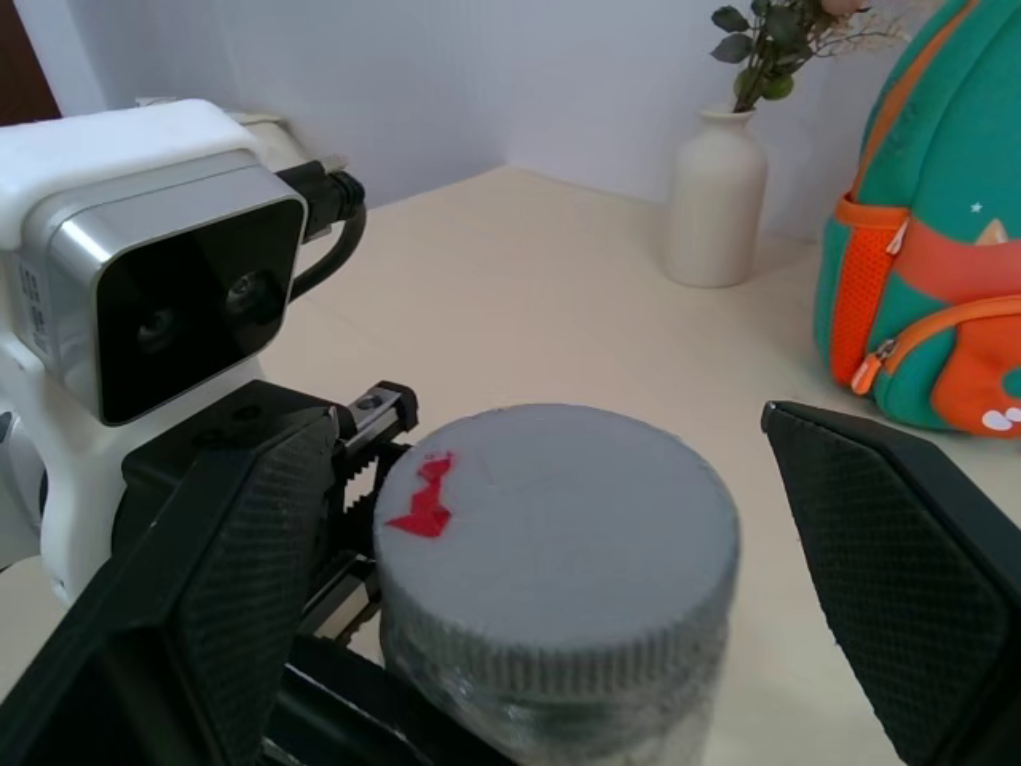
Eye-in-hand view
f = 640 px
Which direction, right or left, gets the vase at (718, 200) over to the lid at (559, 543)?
Left.
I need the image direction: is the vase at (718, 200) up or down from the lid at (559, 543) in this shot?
Up.
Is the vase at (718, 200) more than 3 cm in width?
Yes.
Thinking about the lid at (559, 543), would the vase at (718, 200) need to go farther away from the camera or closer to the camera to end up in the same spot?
Closer.
